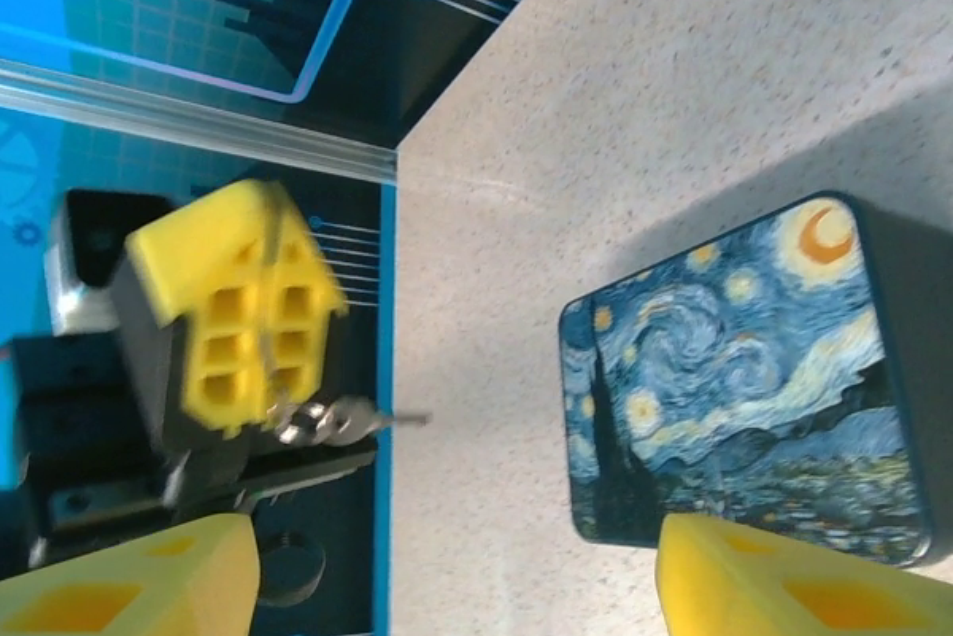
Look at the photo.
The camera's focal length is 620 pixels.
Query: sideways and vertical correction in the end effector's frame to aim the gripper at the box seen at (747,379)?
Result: Shift 116 mm right and 59 mm down.
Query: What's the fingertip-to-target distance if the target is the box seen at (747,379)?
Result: About 191 mm from the box seen at (747,379).
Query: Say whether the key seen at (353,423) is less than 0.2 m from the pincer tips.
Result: yes
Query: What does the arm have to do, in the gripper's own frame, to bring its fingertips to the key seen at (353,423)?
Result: You'd move 33 mm left, 51 mm down and 99 mm forward.
